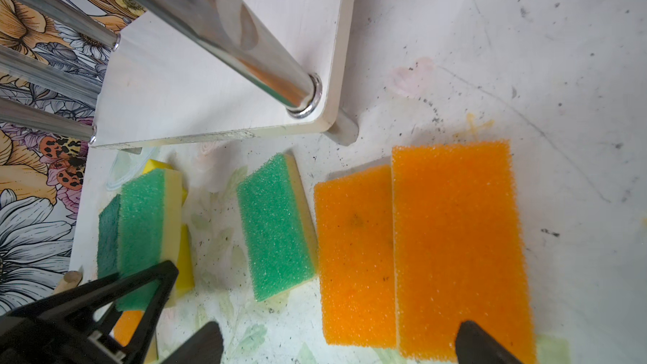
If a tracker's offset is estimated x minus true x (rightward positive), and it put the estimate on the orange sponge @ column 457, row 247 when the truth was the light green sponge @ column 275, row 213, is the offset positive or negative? positive
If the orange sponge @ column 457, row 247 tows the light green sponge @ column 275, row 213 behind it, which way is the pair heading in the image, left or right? right
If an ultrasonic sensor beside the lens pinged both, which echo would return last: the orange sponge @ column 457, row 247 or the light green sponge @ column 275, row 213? the light green sponge
